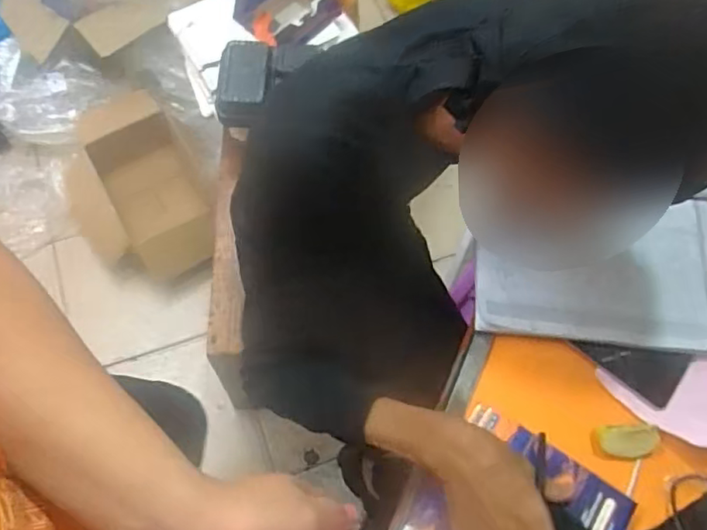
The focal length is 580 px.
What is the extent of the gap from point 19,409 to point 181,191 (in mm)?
1450

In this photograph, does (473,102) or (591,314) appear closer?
(473,102)

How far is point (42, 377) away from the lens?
1.069ft

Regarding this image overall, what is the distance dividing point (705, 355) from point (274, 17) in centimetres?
98.8

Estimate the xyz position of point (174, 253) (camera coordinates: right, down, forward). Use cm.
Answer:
(-48.7, -3.0, 154.8)

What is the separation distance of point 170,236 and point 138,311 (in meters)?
0.219

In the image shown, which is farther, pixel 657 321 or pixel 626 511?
pixel 657 321

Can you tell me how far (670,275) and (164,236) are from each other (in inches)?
48.40

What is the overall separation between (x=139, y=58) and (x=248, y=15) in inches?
24.91

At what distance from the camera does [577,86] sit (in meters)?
0.479

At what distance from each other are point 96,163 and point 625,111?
1497 millimetres

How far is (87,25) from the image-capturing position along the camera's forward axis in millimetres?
1611

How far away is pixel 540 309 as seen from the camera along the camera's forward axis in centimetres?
65.4

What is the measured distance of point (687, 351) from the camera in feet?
2.178

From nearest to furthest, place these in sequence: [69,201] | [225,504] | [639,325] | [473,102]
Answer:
[225,504] < [473,102] < [639,325] < [69,201]

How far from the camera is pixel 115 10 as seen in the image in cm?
159.8

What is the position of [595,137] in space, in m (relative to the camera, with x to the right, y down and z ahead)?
(0.205, -0.108, 0.512)

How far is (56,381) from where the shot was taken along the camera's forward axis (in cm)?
32.9

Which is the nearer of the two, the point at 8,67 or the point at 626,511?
the point at 626,511

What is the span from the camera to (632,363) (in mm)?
661

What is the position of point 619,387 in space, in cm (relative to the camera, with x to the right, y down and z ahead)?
(28.2, 13.1, 64.2)

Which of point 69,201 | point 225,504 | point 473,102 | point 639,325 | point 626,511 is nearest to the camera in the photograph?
point 225,504

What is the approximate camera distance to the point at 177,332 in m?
1.523
